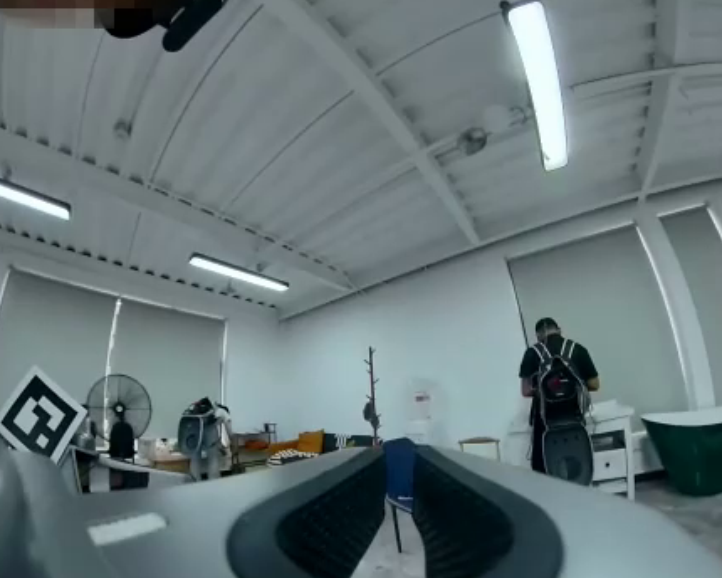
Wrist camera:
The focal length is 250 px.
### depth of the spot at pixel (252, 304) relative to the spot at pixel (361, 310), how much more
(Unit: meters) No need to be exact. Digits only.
0.8

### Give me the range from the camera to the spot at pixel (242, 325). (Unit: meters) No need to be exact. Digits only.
4.3

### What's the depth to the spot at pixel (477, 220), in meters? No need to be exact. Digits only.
2.6

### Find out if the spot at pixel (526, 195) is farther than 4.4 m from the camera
no

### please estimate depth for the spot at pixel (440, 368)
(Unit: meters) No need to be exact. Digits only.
2.7

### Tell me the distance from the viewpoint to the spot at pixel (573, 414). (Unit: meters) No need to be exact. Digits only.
1.1

